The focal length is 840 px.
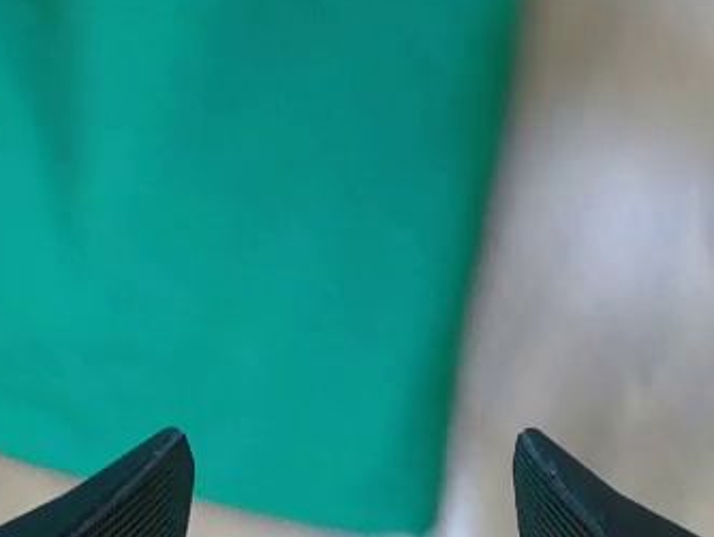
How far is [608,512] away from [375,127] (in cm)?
21.2

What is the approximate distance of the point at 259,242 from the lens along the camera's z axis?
29.9 cm

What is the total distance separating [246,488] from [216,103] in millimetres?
139

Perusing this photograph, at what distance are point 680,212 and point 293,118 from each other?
0.444 ft

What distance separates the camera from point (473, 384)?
268 millimetres

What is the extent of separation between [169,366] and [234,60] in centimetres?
11.4

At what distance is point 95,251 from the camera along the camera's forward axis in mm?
319

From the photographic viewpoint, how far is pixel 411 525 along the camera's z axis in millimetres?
261

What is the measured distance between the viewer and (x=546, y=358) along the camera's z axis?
10.31 inches

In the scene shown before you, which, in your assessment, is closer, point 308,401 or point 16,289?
point 308,401

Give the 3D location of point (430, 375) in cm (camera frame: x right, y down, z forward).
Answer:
(2.4, 3.5, 27.0)

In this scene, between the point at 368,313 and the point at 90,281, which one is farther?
the point at 90,281

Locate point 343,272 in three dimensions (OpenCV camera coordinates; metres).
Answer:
(-0.005, 0.002, 0.287)

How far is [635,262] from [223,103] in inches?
6.16

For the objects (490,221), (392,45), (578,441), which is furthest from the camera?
(392,45)

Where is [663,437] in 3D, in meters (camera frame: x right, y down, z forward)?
(0.093, 0.051, 0.246)

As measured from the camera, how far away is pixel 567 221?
0.269 meters

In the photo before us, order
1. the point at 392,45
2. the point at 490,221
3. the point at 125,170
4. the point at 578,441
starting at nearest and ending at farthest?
the point at 578,441 → the point at 490,221 → the point at 392,45 → the point at 125,170

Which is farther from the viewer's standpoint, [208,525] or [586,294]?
[208,525]

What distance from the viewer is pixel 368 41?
0.301m

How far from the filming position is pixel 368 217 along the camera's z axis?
0.947 ft

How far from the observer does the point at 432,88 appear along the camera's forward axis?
0.290 meters

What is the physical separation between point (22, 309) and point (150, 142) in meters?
0.080
